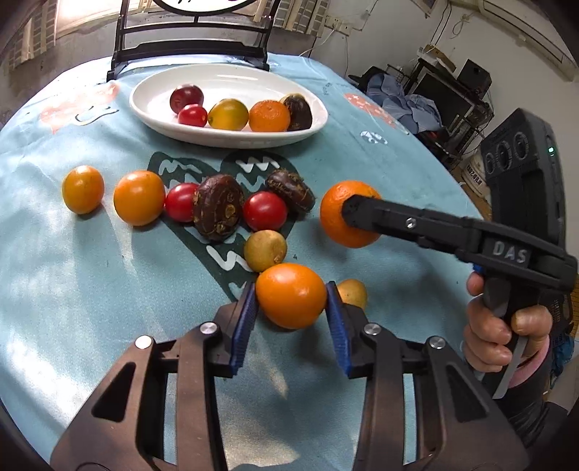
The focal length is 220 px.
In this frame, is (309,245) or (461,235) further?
(309,245)

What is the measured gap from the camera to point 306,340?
0.124 metres

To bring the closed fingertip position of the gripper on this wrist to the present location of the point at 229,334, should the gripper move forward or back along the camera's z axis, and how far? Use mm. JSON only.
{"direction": "back", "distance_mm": 55}

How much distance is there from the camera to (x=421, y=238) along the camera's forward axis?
9.6 centimetres

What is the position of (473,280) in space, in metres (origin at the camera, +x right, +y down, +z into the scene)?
(0.123, 0.034, 0.109)

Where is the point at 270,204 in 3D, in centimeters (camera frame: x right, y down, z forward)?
(-1.3, -1.7, 15.0)

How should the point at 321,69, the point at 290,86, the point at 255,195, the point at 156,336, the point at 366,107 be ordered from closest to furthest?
the point at 156,336 < the point at 255,195 < the point at 290,86 < the point at 366,107 < the point at 321,69

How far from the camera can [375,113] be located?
41.3 cm

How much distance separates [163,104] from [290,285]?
0.272 meters

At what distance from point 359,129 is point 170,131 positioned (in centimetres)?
28.1

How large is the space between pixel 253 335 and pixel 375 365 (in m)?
0.078

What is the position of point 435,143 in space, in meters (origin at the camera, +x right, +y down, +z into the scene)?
(0.688, -0.409, 0.830)

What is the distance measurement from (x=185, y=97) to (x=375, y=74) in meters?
1.172

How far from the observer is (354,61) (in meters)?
1.070

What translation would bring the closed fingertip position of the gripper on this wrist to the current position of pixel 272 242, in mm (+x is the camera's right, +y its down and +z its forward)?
(-10, -27, 4)

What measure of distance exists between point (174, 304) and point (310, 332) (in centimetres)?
8.5

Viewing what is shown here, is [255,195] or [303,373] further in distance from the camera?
[255,195]

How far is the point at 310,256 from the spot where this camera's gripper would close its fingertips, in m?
0.041

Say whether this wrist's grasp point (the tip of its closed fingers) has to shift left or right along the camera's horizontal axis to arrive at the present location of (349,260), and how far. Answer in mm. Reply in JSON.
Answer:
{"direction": "right", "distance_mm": 48}

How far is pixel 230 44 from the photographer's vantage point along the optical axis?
36.7 cm

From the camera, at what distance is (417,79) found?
111.6cm

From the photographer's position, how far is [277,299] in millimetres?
106

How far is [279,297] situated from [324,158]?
0.617ft

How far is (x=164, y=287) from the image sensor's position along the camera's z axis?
11.6 cm

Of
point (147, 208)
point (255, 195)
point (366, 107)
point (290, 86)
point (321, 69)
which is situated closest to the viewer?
point (147, 208)

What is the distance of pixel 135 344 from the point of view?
0.196ft

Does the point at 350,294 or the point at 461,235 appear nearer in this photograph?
the point at 461,235
